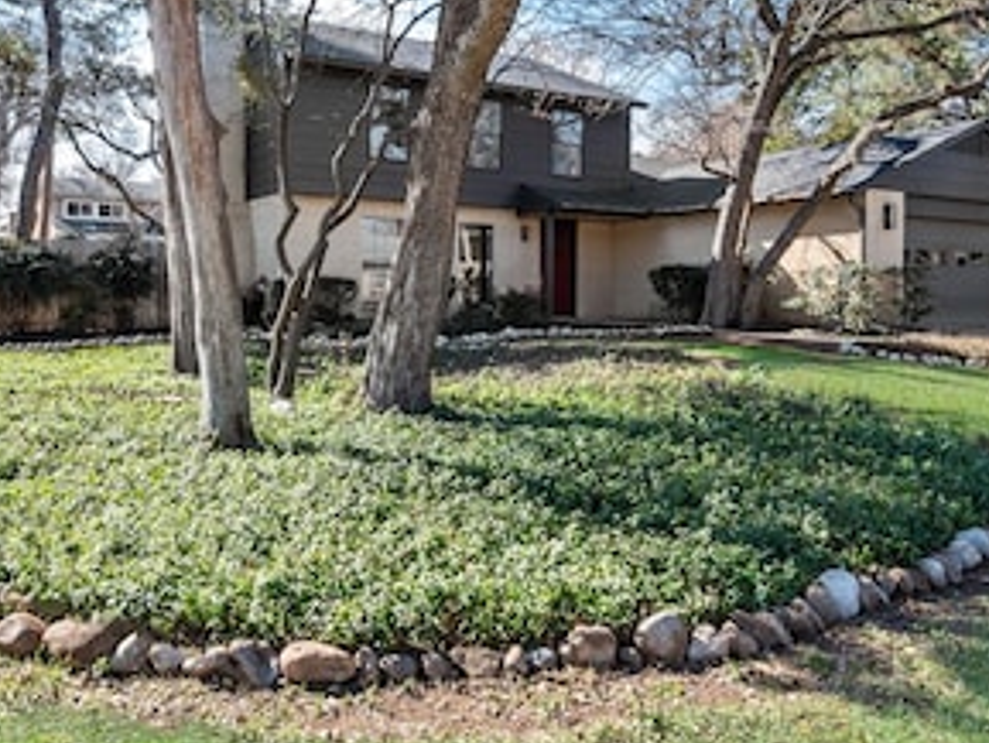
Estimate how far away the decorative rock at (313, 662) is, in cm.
352.0
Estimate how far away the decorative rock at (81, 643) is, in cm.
366.2
